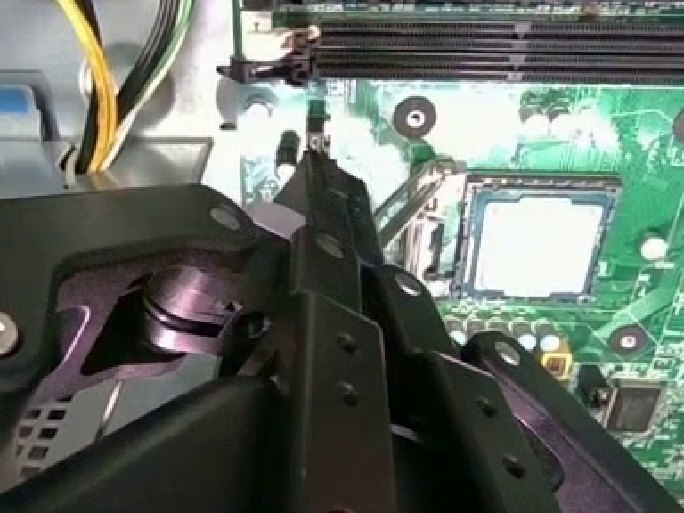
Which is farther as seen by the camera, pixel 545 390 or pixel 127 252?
pixel 545 390

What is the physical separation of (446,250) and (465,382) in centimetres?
11.8

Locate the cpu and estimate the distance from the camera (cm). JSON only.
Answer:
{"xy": [540, 243], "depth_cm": 21.3}

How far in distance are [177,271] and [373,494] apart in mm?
52

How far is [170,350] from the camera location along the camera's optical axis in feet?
0.37

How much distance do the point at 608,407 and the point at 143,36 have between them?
195 mm

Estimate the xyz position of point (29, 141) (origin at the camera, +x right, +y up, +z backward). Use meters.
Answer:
(-0.097, 0.036, -0.209)

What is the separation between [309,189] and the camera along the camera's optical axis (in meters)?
0.15

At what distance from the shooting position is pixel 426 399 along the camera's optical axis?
0.10 metres

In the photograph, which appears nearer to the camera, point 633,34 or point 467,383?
point 467,383

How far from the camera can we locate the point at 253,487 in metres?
0.07

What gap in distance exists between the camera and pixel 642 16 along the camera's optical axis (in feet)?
0.60

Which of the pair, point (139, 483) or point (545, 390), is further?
point (545, 390)

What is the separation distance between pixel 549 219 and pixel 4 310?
0.17 metres

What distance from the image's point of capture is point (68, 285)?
0.09 m

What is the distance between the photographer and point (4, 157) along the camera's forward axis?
20.0 centimetres

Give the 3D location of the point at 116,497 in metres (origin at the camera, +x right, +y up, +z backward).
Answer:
(-0.021, -0.023, -0.065)

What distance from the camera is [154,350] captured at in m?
0.11
